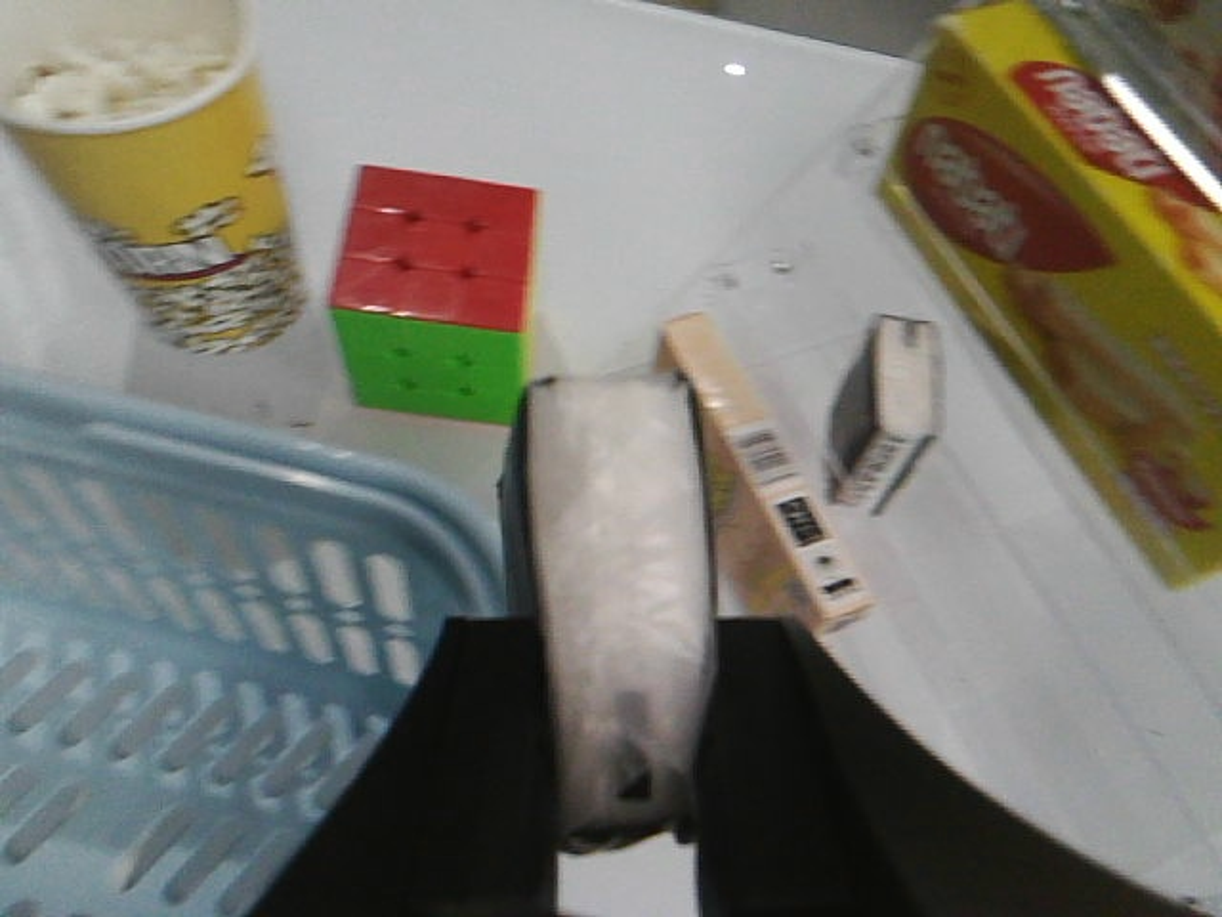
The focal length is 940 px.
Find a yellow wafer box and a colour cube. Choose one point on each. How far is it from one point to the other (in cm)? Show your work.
Yellow wafer box: pixel (1062, 230), depth ≈ 32.0 cm
Colour cube: pixel (430, 291), depth ≈ 42.5 cm
Gap across the image ≈ 23.3 cm
Depth gap = 42.5 - 32.0 = 10.5 cm
Total distance = √(gap across the image² + depth gap²) = √(23.3² + 10.5²) = 25.6 cm
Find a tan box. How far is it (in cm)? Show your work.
Position in the image: (787, 564)
Edge pixels: (662, 336), (822, 632)
Apparent size = √((822 - 662)² + (632 - 336)²) = 336 px
Real size ≈ 14.9 cm
Distance from the camera = focal length × real size / apparent size = 940 × 14.9 / 336 = 41.7 cm
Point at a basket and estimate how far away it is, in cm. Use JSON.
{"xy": [226, 593], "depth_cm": 35.5}
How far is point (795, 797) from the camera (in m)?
0.08
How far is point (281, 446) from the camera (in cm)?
27.4
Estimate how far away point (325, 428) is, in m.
0.48
